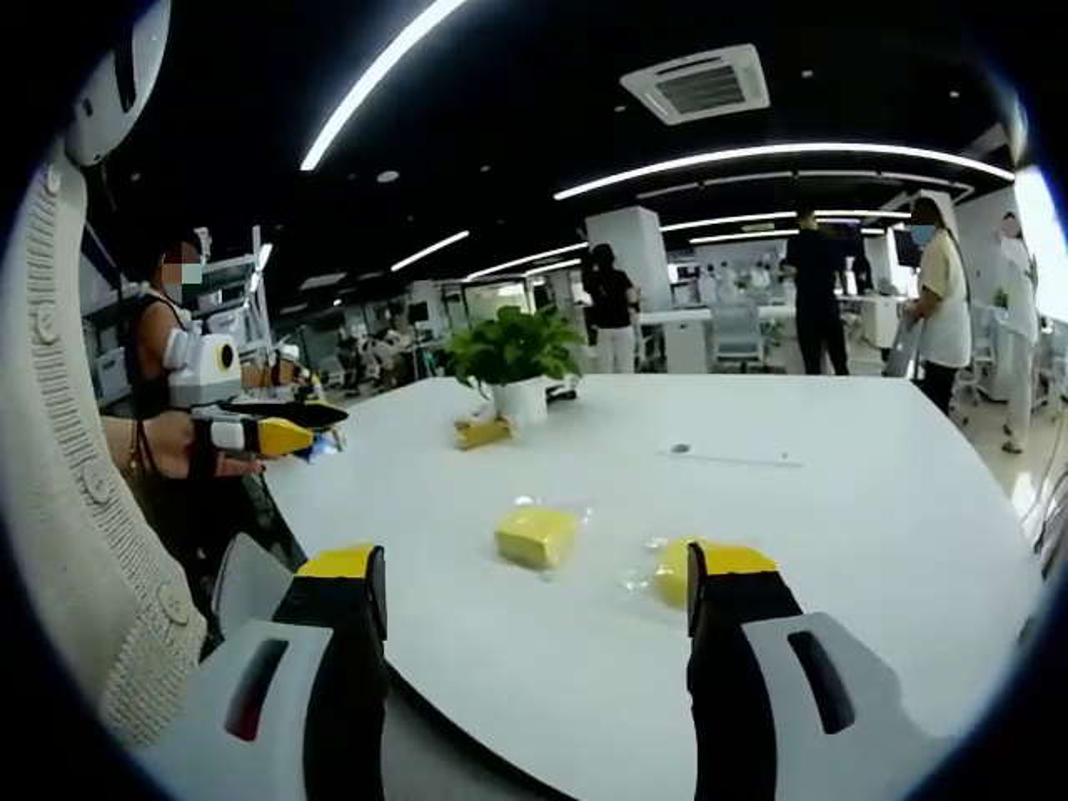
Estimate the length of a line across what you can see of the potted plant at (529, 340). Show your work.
Real size ≈ 27.0 cm
Endpoints: (490, 387), (555, 311)
Apparent size = √((555 − 490)² + (387 − 311)²) = 100 px
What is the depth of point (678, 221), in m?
5.459
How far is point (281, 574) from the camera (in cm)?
29.2
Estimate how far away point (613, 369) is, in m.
3.365
